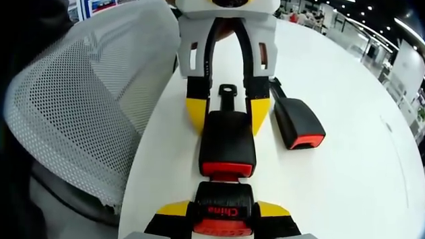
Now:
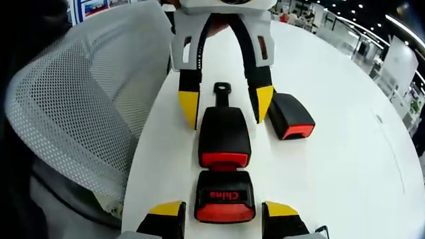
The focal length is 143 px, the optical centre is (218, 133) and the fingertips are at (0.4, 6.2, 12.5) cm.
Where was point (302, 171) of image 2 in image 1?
[309, 183]
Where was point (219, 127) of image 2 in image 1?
[222, 134]
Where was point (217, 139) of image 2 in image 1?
[219, 147]
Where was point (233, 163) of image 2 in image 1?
[236, 174]
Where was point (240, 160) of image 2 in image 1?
[243, 171]
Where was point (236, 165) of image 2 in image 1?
[239, 175]
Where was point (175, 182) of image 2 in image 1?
[177, 187]
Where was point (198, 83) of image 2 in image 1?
[206, 91]
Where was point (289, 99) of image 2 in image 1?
[300, 105]
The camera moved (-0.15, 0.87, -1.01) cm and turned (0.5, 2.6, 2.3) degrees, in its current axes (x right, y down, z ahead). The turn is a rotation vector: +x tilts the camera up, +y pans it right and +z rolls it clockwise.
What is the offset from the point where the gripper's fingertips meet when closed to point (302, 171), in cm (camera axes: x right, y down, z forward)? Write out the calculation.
Same point in image 1: (309, 183)
Lens distortion: too large to triangulate
Depth by eye ≈ 15.0 cm
Right of the camera ≈ 10.5 cm
Down from the camera ≈ 4.6 cm
Offset = (right, down, depth) - fingertips = (10.5, 4.6, 15.0) - (0.4, 6.2, 12.5) = (10.1, -1.6, 2.5) cm
Between the fingers? no
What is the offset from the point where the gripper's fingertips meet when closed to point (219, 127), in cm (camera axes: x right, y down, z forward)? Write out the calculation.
Same point in image 1: (222, 134)
Lens distortion: small
Corrected for the turn = (222, 134) rotated by (-0.5, -2.6, -2.3) degrees = (216, 135)
Disparity in y = 135 - 127 = 8 px, too small to triangulate
Depth by eye ≈ 14.9 cm
Right of the camera = (x - centre x) · depth / focal length = (219 - 218) · 14.9 / 143 = 0.1 cm
Down from the camera = (y - centre y) · depth / focal length = (127 - 133) · 14.9 / 143 = -0.6 cm
Offset = (right, down, depth) - fingertips = (0.1, -0.6, 14.9) - (0.4, 6.2, 12.5) = (-0.3, -6.8, 2.4) cm
Between the fingers? no
